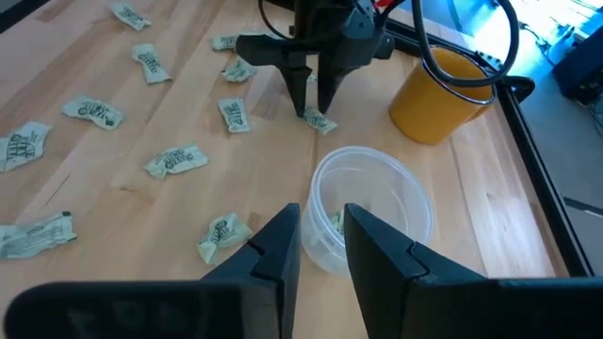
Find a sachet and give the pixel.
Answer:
(332, 223)

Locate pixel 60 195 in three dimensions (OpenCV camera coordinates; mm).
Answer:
(-203, 24, 259)

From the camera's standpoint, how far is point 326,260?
0.872ft

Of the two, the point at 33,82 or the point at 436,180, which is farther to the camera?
the point at 436,180

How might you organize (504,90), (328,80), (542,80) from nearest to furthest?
(328,80) → (504,90) → (542,80)

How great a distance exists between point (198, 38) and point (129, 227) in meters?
0.286

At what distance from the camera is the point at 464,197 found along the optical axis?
405 mm

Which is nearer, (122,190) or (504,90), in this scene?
(122,190)

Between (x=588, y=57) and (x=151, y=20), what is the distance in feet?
12.088

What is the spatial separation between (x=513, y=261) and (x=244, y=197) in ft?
1.081

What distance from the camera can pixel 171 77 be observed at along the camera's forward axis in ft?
1.220

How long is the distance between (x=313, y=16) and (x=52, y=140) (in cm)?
27.7

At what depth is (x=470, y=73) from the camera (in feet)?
1.387

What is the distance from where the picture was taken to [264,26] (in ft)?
1.614

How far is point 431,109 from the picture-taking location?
394mm

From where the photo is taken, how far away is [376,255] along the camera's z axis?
0.245ft

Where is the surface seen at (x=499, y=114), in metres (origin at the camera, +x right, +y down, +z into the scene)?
(0.366, -0.097, 0.557)

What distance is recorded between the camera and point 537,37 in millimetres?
3438
